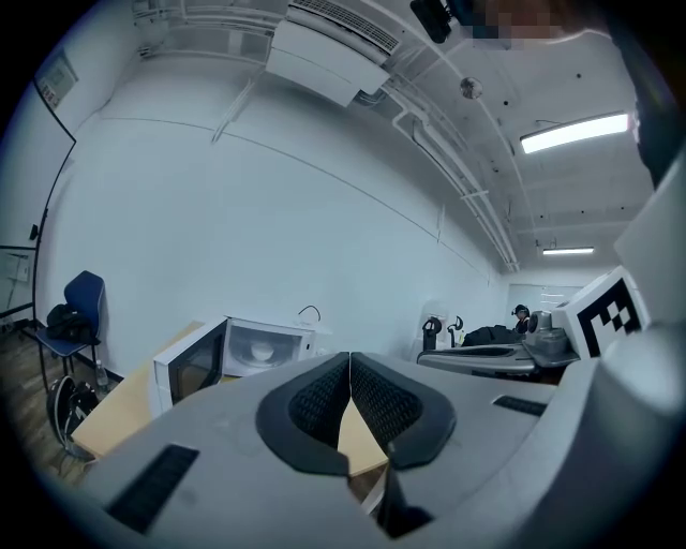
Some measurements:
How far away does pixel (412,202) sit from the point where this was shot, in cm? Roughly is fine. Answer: 170
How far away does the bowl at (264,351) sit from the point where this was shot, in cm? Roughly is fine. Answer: 57
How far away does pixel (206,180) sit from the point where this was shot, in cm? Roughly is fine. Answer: 80
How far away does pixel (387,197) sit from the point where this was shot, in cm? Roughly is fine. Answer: 152
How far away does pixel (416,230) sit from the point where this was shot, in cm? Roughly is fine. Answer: 172
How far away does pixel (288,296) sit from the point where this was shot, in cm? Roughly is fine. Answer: 109
